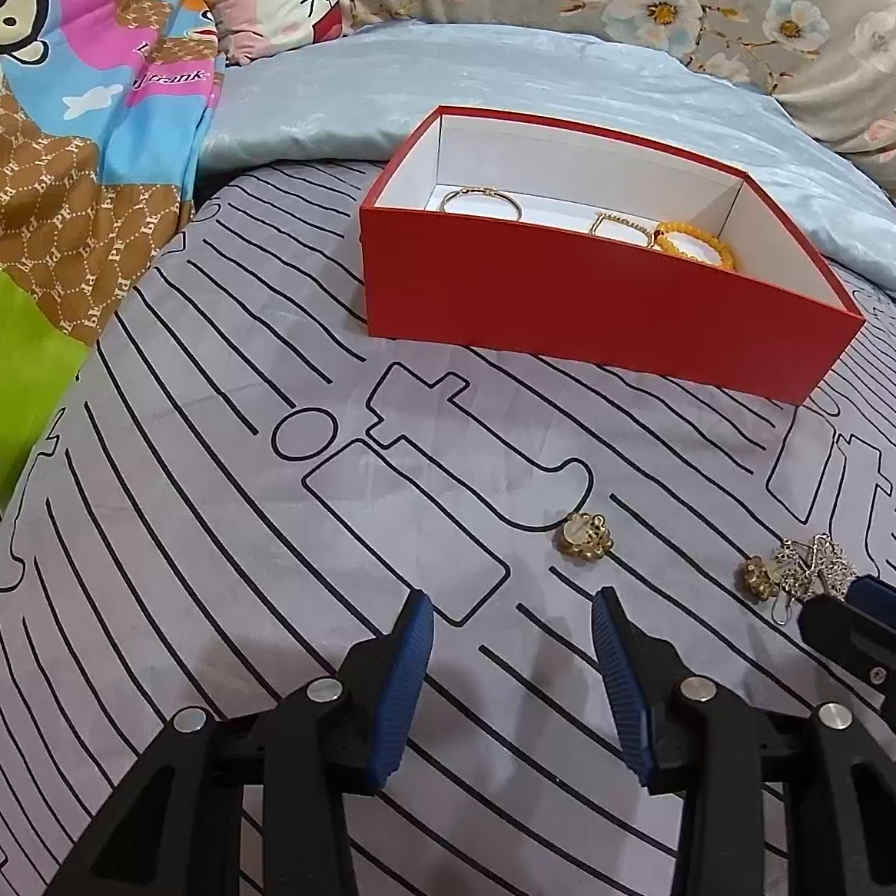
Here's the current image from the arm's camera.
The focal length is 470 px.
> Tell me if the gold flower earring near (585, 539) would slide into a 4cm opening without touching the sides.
yep
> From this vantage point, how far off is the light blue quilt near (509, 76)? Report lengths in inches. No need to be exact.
17in
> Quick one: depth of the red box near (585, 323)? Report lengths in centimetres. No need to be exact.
19cm
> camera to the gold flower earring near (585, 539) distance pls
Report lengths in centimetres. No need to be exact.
16cm
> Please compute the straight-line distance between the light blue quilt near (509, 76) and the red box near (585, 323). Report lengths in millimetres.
492mm
